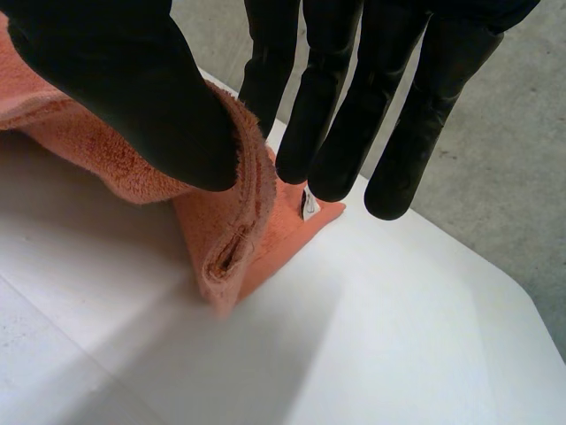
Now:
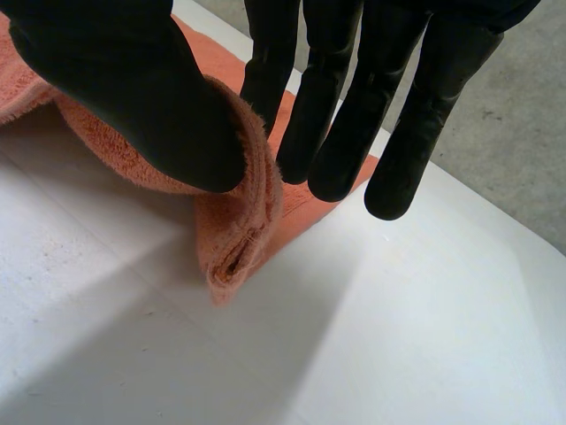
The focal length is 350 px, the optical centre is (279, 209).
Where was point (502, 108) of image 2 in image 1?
[456, 148]
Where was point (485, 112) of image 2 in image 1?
[441, 152]
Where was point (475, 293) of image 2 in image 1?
[428, 336]
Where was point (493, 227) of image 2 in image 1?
[451, 263]
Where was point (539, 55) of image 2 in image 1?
[485, 101]
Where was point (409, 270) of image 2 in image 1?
[363, 318]
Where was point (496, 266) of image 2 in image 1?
[451, 304]
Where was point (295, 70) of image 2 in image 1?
hidden
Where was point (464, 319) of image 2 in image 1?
[415, 365]
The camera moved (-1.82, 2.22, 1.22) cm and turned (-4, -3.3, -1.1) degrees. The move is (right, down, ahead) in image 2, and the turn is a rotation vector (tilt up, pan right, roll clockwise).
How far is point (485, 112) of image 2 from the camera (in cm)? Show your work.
Match in image 1: (441, 152)
Lens distortion: small
With the camera's turn undone = (441, 152) rotated by (4, 3.3, 1.1) degrees = (470, 128)
Parallax in y = 128 - 112 = 16 px
Pixels from centre = 128 - 209 = -81 px
Depth = (focal length × move down - pixels from centre × move ahead) / parallax = (350 × 2.22 - (-81) × 1.22) / 16 = (777 - (-98.82)) / 16 = 875.82 / 16 = 54.7 cm
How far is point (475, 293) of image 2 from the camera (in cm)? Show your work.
Match in image 1: (428, 336)
Lens distortion: small
With the camera's turn undone = (428, 336) rotated by (4, 3.3, 1.1) degrees = (446, 315)
Parallax in x = 446 - 475 = -29 px
Pixels from centre = 446 - 279 = 167 px
Depth = (focal length × move right - pixels from centre × move ahead) / parallax = (350 × (-1.82) - 167 × 1.22) / (-29) = (-637 - 203.74) / (-29) = -840.74 / (-29) = 29.0 cm
